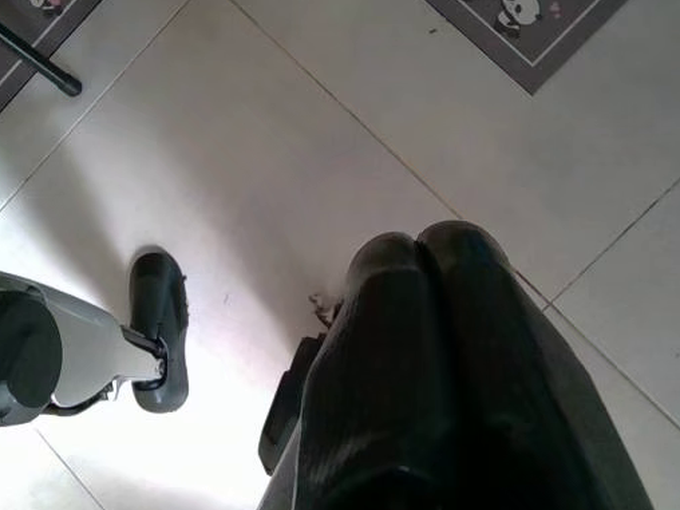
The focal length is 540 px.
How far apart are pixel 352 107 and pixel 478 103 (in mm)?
141

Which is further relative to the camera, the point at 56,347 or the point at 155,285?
the point at 155,285

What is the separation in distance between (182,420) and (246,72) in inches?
16.52

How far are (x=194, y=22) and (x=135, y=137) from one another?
0.155 m

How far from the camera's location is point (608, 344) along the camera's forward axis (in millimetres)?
598

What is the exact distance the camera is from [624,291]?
1.955 ft

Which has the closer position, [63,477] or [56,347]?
[56,347]

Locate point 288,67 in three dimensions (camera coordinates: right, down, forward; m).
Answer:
(-0.060, -0.219, 0.627)

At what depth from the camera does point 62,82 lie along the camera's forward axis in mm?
628

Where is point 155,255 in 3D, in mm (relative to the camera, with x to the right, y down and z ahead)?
(-218, 0, 635)

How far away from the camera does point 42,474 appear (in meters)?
0.656

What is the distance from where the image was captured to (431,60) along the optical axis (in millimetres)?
610

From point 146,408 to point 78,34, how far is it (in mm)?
462

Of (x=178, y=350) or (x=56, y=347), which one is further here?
(x=178, y=350)

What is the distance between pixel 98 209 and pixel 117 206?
0.025 m

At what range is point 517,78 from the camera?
601 mm

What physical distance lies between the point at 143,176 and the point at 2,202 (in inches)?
7.49

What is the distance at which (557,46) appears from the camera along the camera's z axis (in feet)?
1.957

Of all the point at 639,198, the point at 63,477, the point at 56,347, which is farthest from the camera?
the point at 63,477

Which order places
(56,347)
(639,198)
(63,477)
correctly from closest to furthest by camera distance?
1. (56,347)
2. (639,198)
3. (63,477)

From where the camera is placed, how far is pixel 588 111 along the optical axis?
595mm

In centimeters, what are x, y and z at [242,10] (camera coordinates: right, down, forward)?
(-11.5, -29.1, 63.3)

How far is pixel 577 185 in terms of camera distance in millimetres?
598
